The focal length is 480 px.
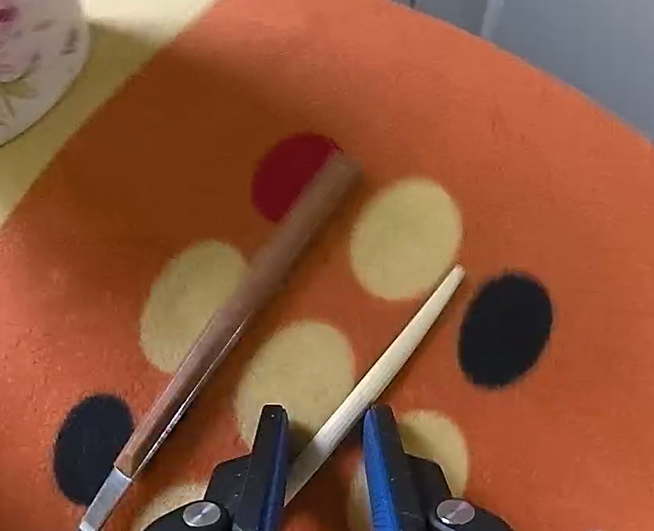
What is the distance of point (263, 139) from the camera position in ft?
0.522

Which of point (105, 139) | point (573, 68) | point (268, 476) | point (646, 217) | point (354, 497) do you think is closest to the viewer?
point (268, 476)

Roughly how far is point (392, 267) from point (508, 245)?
0.037 metres

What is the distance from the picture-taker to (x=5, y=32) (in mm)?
129

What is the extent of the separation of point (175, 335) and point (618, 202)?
0.503ft

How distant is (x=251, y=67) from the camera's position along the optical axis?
6.80 inches

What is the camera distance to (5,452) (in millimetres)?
122

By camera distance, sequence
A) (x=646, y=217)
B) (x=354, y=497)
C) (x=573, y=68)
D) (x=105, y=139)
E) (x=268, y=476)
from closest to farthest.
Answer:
(x=268, y=476)
(x=354, y=497)
(x=646, y=217)
(x=105, y=139)
(x=573, y=68)

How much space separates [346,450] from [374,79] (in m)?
0.127

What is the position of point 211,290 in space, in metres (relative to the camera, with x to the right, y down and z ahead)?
(-0.034, 0.007, 0.139)

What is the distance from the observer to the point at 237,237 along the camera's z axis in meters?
0.146

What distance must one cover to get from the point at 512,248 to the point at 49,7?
18.9 centimetres

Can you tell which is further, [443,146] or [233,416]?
[443,146]

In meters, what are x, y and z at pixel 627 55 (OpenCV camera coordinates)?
(0.283, -0.204, 0.358)

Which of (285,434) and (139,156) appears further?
(139,156)

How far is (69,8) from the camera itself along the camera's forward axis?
0.518ft

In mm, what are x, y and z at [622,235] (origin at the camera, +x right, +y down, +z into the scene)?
(100, -12, 140)

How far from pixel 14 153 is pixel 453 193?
0.174 metres

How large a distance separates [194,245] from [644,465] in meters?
0.156

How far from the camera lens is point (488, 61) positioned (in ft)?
0.557

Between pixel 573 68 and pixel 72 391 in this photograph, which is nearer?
pixel 72 391

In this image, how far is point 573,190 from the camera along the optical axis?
0.483 ft

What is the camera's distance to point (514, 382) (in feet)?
0.411
